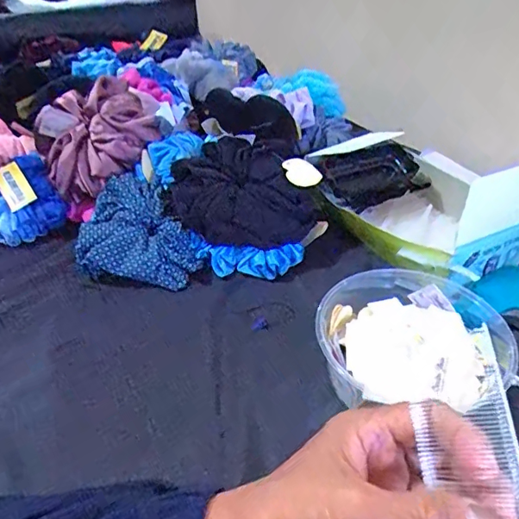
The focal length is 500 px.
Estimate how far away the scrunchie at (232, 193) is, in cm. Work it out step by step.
Edge pixels: (164, 196), (312, 197)
Actual span ≈ 15.7 cm
Span in the image = √((312 − 164)² + (197 − 196)²) = 148 px
Depth = focal length × actual span ÷ span in the image = 500 × 15.7 ÷ 148 = 53.0 cm
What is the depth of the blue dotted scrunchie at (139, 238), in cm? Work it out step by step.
Edge pixels: (75, 259), (205, 260)
Actual span ≈ 13.5 cm
Span in the image = √((205 − 75)² + (260 − 259)²) = 130 px
Depth = focal length × actual span ÷ span in the image = 500 × 13.5 ÷ 130 = 51.9 cm
